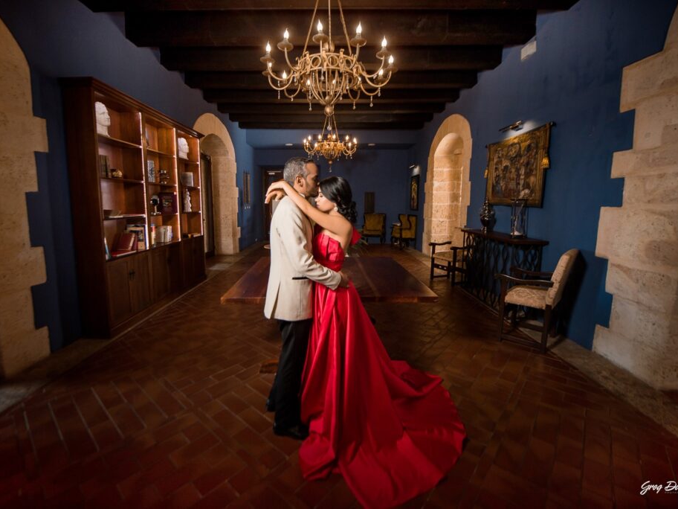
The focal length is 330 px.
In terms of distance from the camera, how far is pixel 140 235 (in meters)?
3.68

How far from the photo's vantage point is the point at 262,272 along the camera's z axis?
2848mm

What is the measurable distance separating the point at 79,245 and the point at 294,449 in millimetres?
2760

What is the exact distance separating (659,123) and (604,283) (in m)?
1.29

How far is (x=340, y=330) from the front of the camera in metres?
1.76

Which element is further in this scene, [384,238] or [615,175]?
[384,238]

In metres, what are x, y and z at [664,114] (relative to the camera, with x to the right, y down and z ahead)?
(2.30, -0.99, 2.36)

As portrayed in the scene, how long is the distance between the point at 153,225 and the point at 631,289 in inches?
200

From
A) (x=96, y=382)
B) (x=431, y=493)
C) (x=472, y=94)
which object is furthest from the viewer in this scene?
(x=472, y=94)

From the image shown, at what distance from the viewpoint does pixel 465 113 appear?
6058mm

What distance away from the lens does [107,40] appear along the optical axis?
135 inches

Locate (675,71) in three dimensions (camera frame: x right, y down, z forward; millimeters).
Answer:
(2309, -1260, 2299)

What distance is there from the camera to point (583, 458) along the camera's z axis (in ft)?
5.70

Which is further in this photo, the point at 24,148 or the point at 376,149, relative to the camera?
the point at 376,149

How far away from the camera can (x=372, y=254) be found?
27.5ft

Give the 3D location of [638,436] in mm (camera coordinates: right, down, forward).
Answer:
(1719, 1044, 1914)

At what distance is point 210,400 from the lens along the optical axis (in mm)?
2179

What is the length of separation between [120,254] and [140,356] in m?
1.21

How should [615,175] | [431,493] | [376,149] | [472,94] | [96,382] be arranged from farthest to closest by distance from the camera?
[376,149]
[472,94]
[615,175]
[96,382]
[431,493]

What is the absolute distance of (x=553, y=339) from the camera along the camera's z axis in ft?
10.8

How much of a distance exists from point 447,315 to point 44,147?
4284 millimetres

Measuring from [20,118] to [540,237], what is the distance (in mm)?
5070
